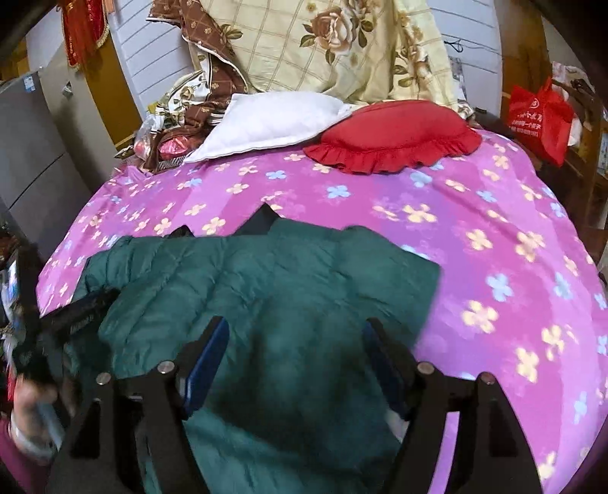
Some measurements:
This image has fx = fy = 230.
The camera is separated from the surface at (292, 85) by 67.2 cm.
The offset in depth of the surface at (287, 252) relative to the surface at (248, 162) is -28.7 cm.
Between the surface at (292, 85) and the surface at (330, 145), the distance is 48.1 cm.
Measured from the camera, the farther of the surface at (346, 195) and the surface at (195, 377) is the surface at (346, 195).
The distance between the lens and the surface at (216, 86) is 64.5 cm.
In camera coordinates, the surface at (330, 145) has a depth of 42.2 cm.
